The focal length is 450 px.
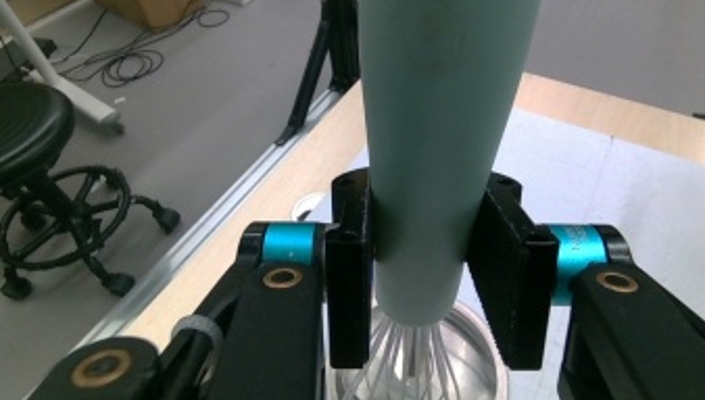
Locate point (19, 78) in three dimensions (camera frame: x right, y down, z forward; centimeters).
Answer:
(-127.9, -47.2, 179.2)

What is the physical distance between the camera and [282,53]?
1.82 meters

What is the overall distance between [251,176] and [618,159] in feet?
3.65

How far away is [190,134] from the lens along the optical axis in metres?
1.57

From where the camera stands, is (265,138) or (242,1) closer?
(265,138)

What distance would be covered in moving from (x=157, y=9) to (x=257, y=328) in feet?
7.31

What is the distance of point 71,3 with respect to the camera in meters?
2.27

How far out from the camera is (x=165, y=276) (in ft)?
4.01

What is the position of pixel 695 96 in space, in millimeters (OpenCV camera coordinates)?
(1158, -348, 1442)

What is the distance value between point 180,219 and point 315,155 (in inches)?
36.09

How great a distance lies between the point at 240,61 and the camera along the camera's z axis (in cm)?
181.1

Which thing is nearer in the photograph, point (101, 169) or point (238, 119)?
point (101, 169)

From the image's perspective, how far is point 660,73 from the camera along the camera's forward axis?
1527 millimetres

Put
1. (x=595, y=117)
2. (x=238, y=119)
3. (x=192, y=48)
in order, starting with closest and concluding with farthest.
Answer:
(x=595, y=117) < (x=238, y=119) < (x=192, y=48)

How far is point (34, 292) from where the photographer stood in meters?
1.23

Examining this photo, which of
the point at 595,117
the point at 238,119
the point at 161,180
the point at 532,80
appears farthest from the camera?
the point at 238,119

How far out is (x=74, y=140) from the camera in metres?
1.60

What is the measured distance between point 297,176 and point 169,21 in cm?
183.6

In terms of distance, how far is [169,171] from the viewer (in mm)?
1463

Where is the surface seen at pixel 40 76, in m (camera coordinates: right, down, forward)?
(-1.171, -0.468, 1.746)

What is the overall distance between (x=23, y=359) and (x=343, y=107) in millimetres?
1051

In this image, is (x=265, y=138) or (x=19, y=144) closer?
(x=19, y=144)

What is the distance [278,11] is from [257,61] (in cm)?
37.9
